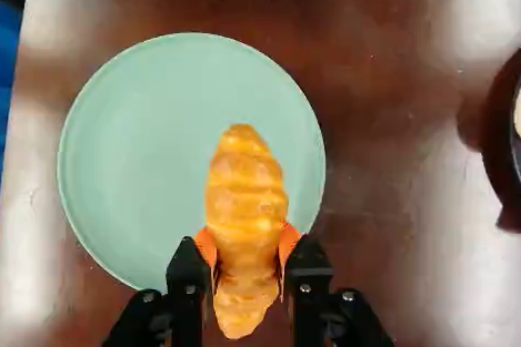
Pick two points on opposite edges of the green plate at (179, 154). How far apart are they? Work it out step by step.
Real size: about 25.6 cm
Opposite edges: (62, 203), (306, 102)
Apparent size = sqrt((306 - 62)^2 + (203 - 102)^2) = 264 px
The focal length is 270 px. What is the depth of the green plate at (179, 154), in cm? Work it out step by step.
Distance from the camera = focal length * real size / apparent size = 270 * 25.6 / 264 = 26.2 cm
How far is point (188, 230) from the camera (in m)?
0.267
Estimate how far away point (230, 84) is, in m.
0.260
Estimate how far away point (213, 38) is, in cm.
25.3
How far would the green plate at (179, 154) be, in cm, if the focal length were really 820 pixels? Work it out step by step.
Distance from the camera = focal length * real size / apparent size = 820 * 25.6 / 264 = 79.5 cm
